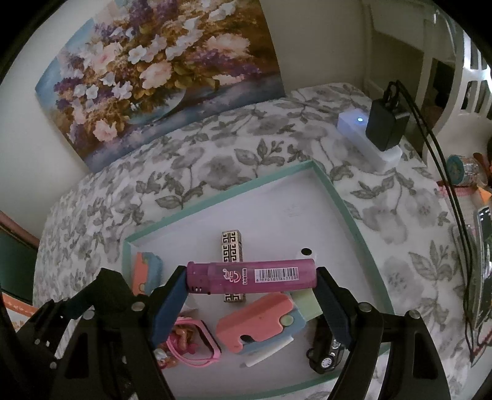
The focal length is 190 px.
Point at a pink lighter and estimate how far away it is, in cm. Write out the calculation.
Location: (255, 277)
Edge pixels: (251, 261), (251, 293)
Apparent size = 293 - 261 = 32 px
Physical size ~ 1.9 cm
Depth = focal length * physical size / apparent size = 190 * 1.9 / 32 = 11.3 cm
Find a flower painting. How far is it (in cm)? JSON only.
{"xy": [147, 68], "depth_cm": 25.3}
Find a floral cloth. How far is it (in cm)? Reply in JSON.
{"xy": [402, 220], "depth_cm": 18.2}
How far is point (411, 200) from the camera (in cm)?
18.7
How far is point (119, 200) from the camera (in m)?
0.33
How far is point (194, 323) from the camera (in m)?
0.17
